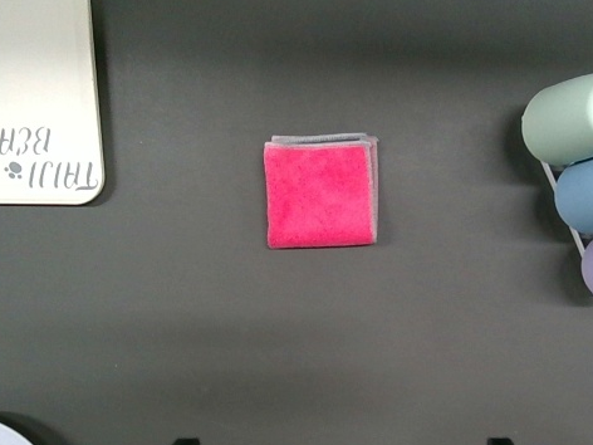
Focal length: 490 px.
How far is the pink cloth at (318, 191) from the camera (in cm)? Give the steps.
Physical size ≈ 11.8 cm
Edge pixels: (266, 193), (375, 189)
Apparent size = √((375 - 266)² + (193 - 189)²) = 109 px
Distance = focal length × physical size / apparent size = 490 × 11.8 / 109 = 53.0 cm
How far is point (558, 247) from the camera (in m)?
0.553
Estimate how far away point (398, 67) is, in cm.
52.4
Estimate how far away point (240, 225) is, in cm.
55.7
